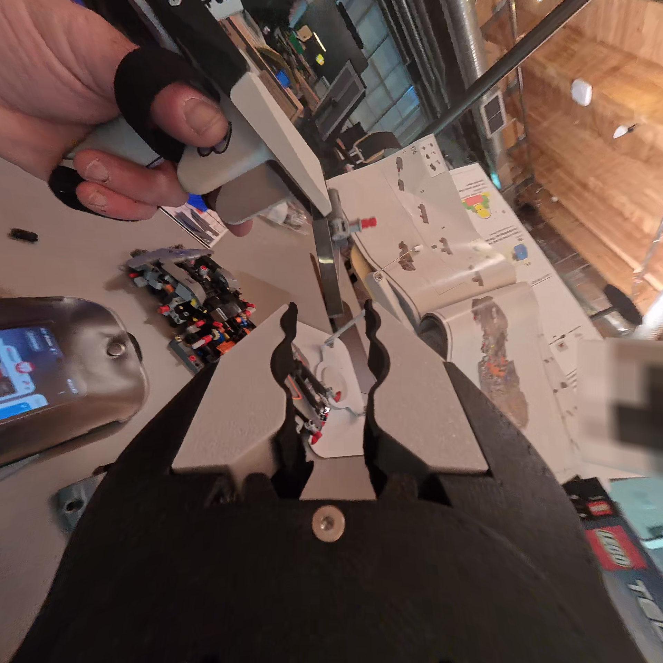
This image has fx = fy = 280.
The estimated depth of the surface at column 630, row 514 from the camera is 344.5cm.
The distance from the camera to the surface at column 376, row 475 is 42.0cm.
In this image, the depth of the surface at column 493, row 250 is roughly 42.3cm.
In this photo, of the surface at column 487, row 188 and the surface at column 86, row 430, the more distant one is the surface at column 487, row 188.
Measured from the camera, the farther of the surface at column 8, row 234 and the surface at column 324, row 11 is the surface at column 324, row 11.
